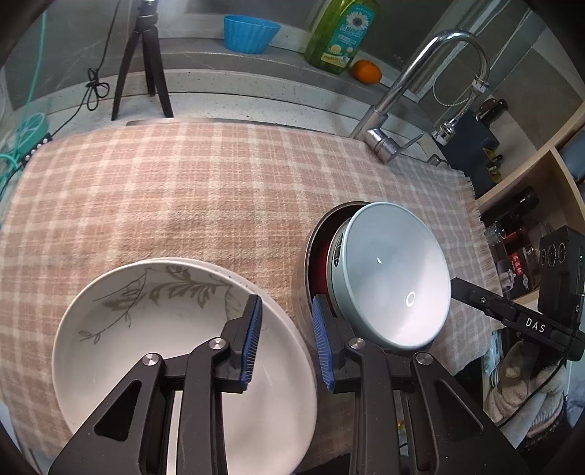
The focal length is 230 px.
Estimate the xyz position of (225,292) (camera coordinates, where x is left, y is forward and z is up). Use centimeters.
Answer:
(4.1, 14.0, -3.2)

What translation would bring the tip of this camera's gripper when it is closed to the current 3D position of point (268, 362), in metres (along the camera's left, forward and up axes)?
(0.014, 0.013, -0.050)

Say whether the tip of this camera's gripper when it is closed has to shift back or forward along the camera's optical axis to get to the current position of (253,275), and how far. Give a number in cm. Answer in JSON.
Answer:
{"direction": "forward", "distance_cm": 7.1}

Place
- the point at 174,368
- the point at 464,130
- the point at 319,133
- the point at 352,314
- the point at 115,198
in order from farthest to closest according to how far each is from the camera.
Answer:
the point at 464,130 > the point at 319,133 > the point at 115,198 > the point at 352,314 > the point at 174,368

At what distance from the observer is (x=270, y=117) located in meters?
0.364

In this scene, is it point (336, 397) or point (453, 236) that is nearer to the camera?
point (336, 397)

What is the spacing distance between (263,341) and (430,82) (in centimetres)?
80.0

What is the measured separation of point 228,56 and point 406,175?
406 millimetres

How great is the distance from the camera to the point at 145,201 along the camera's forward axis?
0.618 ft

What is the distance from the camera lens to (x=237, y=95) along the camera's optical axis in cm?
36.8

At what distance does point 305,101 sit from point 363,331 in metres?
0.459

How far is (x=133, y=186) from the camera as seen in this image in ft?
0.624

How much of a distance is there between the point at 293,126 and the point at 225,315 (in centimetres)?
34.4

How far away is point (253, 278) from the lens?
20.1 cm

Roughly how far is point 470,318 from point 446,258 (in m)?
0.131

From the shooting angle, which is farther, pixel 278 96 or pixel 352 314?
pixel 278 96

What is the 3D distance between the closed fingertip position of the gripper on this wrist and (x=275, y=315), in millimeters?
14

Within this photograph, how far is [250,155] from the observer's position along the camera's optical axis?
26.0cm

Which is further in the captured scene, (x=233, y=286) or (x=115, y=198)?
(x=115, y=198)

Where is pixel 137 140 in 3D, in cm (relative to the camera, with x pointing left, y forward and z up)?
(19.1, 21.7, 13.0)

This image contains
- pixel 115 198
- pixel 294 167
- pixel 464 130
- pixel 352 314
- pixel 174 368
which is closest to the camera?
pixel 174 368

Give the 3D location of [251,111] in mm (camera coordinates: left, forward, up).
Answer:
(68, 356, 239)

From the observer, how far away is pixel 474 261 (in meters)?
0.372

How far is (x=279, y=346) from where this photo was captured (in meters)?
0.138

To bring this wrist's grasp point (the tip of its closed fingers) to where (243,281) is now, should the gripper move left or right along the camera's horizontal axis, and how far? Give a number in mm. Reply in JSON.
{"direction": "left", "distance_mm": 33}

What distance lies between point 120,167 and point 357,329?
28.0 cm

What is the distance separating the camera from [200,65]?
0.294 meters
